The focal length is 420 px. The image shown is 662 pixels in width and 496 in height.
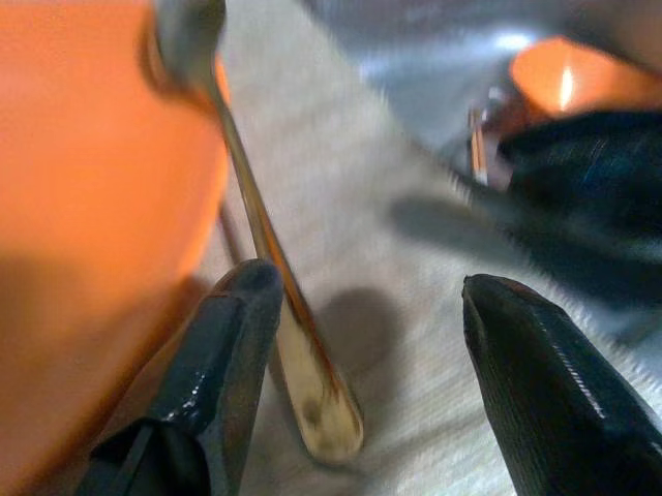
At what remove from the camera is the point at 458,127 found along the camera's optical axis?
0.457 metres

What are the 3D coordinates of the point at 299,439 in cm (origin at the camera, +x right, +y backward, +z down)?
(-0.9, -11.6, 5.4)

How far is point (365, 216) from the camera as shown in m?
0.159

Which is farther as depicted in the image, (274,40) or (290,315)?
(274,40)

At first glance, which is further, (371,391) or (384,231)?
(384,231)

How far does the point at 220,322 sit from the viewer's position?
71 millimetres

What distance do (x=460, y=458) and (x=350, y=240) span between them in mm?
78

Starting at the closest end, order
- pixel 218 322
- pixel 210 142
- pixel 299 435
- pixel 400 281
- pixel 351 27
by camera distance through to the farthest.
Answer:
pixel 218 322, pixel 299 435, pixel 400 281, pixel 210 142, pixel 351 27

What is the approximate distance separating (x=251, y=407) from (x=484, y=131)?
439 mm

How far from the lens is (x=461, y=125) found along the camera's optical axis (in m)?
0.459

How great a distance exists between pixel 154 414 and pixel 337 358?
77 mm

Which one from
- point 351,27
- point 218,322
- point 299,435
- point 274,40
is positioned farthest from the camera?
point 351,27

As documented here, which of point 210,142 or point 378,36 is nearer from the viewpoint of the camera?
point 210,142

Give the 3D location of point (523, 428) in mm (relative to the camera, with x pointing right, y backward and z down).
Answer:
(33, -72, 32)

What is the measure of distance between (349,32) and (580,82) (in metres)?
0.294

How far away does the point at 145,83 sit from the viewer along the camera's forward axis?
184 millimetres

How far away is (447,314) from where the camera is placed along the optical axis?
138 mm

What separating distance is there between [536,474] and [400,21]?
50.3cm

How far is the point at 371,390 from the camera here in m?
0.124

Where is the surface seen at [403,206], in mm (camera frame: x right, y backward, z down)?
(28, -162, -15)

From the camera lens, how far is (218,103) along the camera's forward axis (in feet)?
0.594

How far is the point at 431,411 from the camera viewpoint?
0.122 meters

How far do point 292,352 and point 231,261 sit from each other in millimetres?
40
